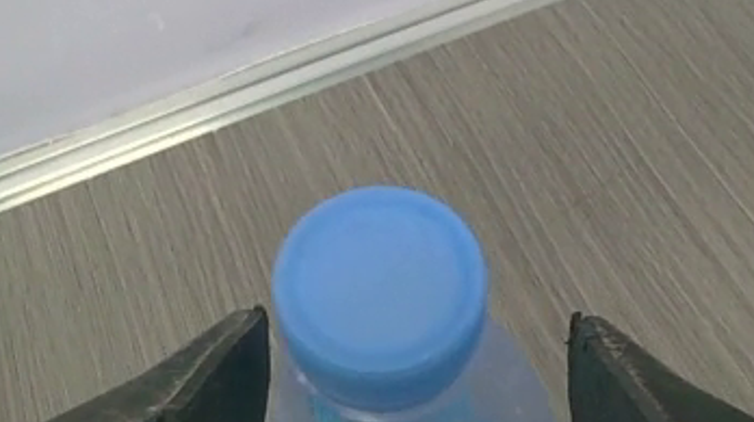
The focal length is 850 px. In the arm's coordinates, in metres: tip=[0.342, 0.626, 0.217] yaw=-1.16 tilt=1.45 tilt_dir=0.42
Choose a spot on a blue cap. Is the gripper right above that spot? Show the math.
Blue cap: pixel (380, 295)
Where the gripper would land: (414, 334)
Offset right in the picture ≈ -0.004 m
Offset up in the picture ≈ -0.008 m, after correcting for the viewing angle (in raw pixels, the point is above the landing spot)
Picture right, in the arm's axes = (cos(yaw), sin(yaw)) = (cos(-1.16), sin(-1.16)) = (0.399, -0.917)
Picture up, in the arm's axes = (-sin(yaw), cos(yaw)) = (0.917, 0.399)
Move = offset right × picture right + offset up × picture up = -0.004 × (0.399, -0.917) + (-0.008) × (0.917, 0.399) = (-0.009, 0.000) m
Goal = tip + move = (0.342, 0.626) + (-0.009, 0.000) = (0.333, 0.626) m
Length of the move = √((-0.009)² + 0.000²) = 0.009 m
Lined up (within 0.02 m)? 0.009 < 0.02, so yes
